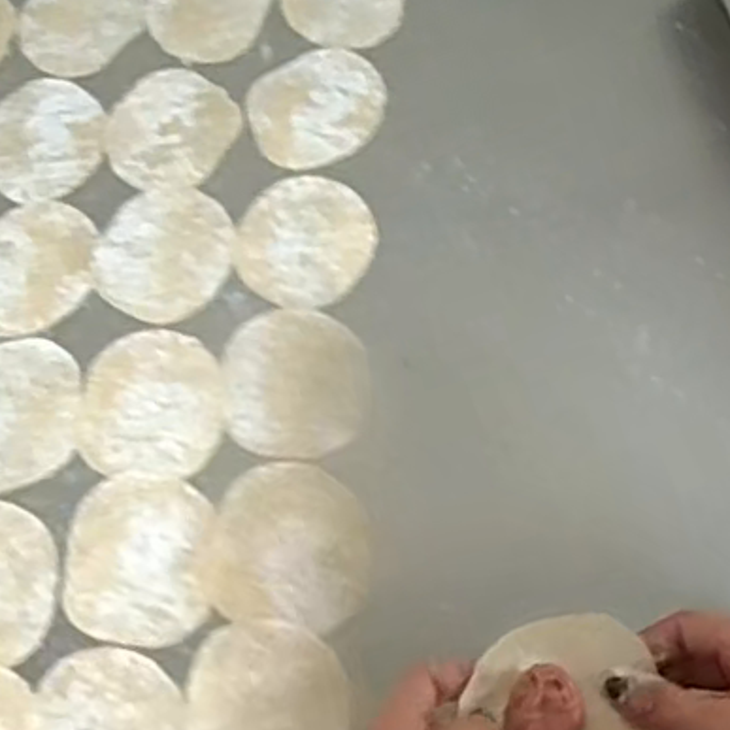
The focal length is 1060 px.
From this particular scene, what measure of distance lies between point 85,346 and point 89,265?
51mm

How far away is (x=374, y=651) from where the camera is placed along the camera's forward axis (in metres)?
0.50

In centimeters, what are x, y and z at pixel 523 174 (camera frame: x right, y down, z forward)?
(9.1, -10.9, 60.4)

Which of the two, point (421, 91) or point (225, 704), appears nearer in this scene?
point (225, 704)

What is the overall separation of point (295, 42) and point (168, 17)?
0.272 ft

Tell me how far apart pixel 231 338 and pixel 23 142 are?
0.19 metres

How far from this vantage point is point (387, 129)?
62.5 centimetres

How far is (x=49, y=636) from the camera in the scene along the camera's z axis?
515 millimetres

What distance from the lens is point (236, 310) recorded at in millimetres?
582

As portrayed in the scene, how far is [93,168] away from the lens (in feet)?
2.07

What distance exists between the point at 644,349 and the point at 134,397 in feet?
0.89

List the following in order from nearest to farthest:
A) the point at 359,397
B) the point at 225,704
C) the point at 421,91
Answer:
the point at 225,704 < the point at 359,397 < the point at 421,91

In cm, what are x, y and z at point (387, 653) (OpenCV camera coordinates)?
(1.1, 13.5, 49.6)

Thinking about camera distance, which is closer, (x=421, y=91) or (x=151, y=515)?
(x=151, y=515)

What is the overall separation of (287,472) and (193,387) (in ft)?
0.24

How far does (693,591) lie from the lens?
491 mm

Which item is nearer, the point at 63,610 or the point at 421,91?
the point at 63,610

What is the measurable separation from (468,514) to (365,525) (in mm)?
52

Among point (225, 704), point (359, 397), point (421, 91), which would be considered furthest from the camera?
point (421, 91)

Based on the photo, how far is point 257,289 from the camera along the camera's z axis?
0.58m

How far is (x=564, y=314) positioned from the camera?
571 mm

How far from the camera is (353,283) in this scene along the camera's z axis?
58.3 centimetres

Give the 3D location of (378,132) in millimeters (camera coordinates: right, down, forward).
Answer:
(8, -137, 625)
